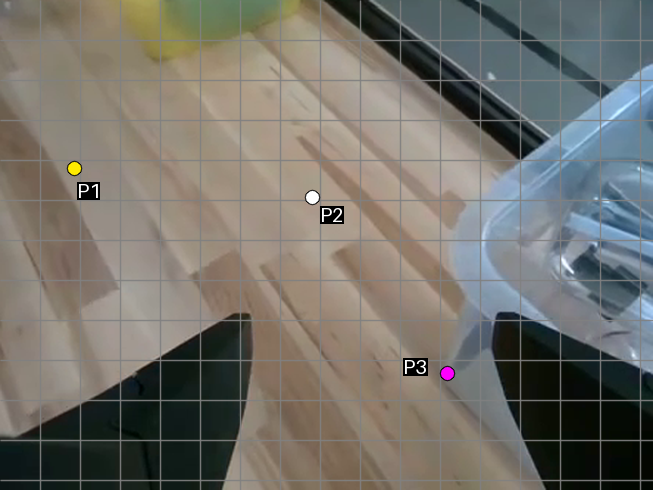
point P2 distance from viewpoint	374 mm
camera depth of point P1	392 mm
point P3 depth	287 mm
